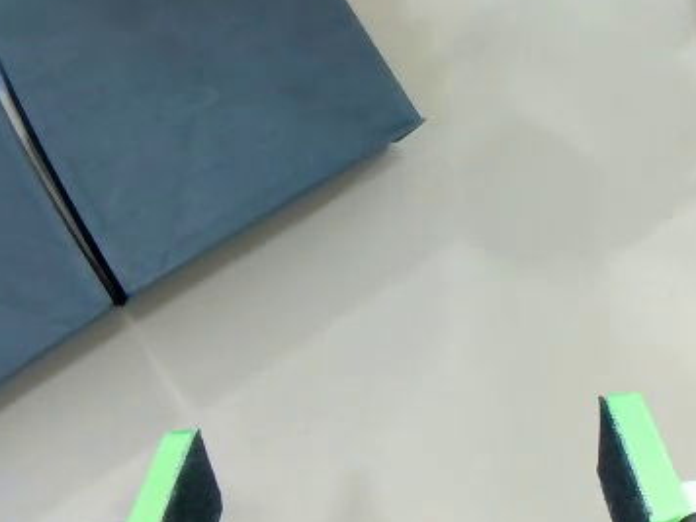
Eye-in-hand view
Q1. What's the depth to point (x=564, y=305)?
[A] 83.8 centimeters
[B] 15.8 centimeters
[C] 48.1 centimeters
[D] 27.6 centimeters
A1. [C] 48.1 centimeters

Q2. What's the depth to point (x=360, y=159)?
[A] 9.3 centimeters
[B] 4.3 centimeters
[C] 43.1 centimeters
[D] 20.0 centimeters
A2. [C] 43.1 centimeters

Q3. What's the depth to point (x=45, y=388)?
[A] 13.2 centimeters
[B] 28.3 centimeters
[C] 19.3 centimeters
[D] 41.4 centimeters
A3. [D] 41.4 centimeters

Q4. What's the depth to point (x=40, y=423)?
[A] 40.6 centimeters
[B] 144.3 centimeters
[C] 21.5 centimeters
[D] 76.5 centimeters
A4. [A] 40.6 centimeters

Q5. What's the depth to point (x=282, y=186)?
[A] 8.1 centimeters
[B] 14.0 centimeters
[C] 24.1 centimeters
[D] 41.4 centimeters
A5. [D] 41.4 centimeters

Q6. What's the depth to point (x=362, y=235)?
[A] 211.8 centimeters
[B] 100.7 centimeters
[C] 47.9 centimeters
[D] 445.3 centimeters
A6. [C] 47.9 centimeters

